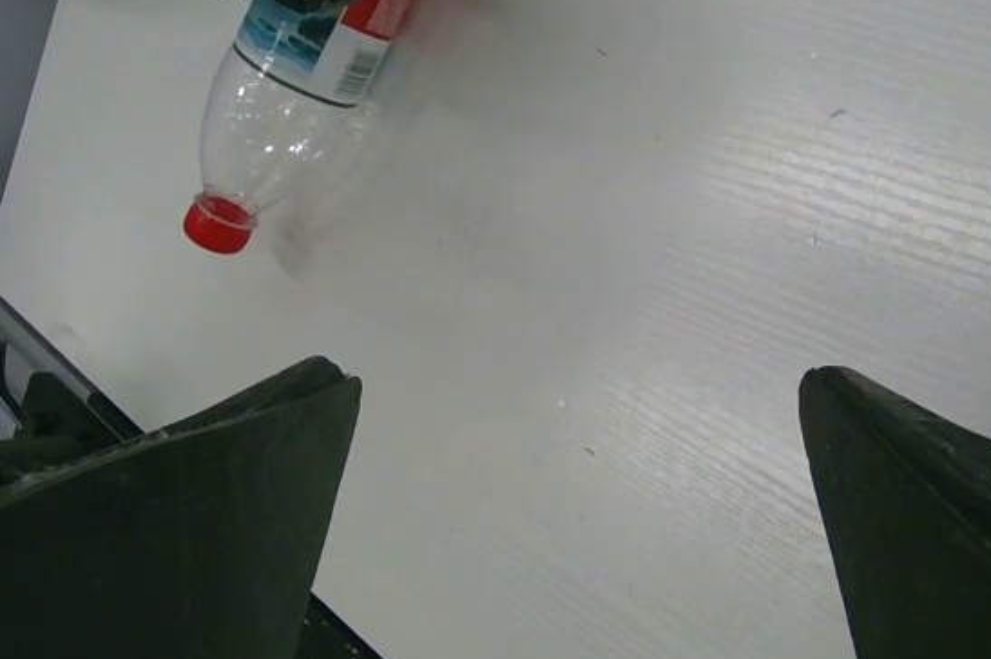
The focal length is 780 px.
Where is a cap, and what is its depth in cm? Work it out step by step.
Location: (218, 223)
Edges: (188, 209), (248, 239)
Size in pixels = sqrt((248 - 188)^2 + (239 - 209)^2) = 67 px
Real size ≈ 3.3 cm
Distance = focal length * real size / size in pixels = 780 * 3.3 / 67 = 38.4 cm
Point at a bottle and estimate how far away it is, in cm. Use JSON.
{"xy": [303, 57], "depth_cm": 36.6}
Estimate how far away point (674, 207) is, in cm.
31.4
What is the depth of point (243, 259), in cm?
45.6
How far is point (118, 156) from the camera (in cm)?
53.8
